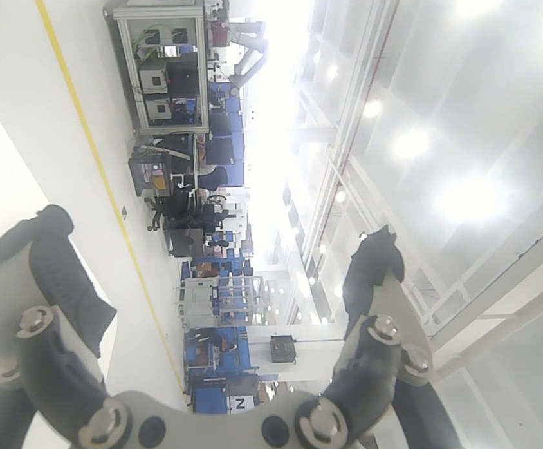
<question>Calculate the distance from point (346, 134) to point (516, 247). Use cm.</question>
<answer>The distance is about 379.5 cm.</answer>
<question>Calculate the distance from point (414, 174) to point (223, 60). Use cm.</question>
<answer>The distance is about 402.5 cm.</answer>
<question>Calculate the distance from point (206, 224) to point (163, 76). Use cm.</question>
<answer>The distance is about 228.1 cm.</answer>
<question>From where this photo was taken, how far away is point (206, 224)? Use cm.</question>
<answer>Its depth is about 455.0 cm.</answer>
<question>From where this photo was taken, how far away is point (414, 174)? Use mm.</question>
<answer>5725 mm from the camera.</answer>
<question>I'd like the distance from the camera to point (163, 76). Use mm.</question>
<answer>I'd say 2889 mm.</answer>
